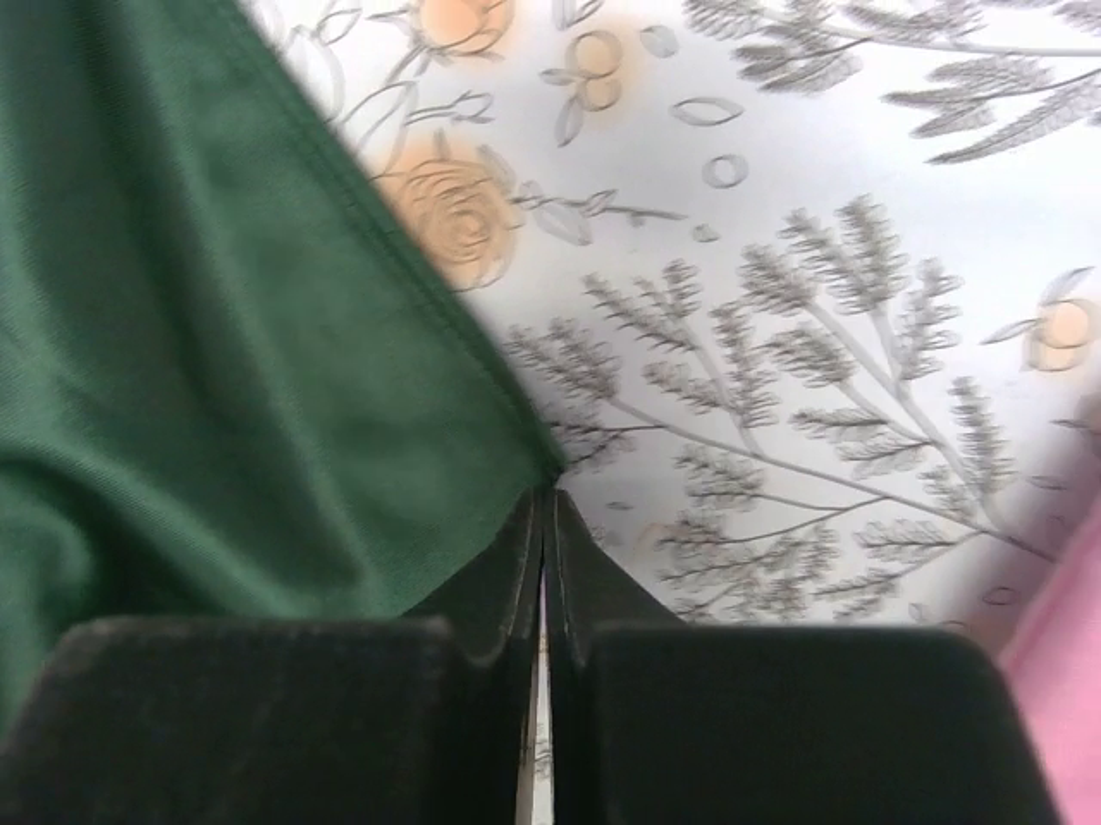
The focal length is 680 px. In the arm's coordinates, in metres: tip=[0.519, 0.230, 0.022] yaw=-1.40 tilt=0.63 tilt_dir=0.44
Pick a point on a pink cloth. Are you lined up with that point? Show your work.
Pink cloth: at (1053, 657)
Going straight down, the gripper lands at: (548, 500)
Offset right in the picture ≈ 0.096 m
Offset up in the picture ≈ -0.015 m
Picture right, in the arm's axes = (cos(yaw), sin(yaw)) = (cos(-1.40), sin(-1.40)) = (0.170, -0.985)
Picture up, in the arm's axes = (-sin(yaw), cos(yaw)) = (0.985, 0.170)
Move = offset right * picture right + offset up * picture up = 0.096 * (0.170, -0.985) + (-0.015) * (0.985, 0.170) = (0.002, -0.097) m
Target = tip + move = (0.519, 0.230) + (0.002, -0.097) = (0.521, 0.133) m
Distance to move = sqrt(0.002^2 + (-0.097)^2) = 0.097 m
Lined up (within 0.02 m)? 0.097 >= 0.02, so no
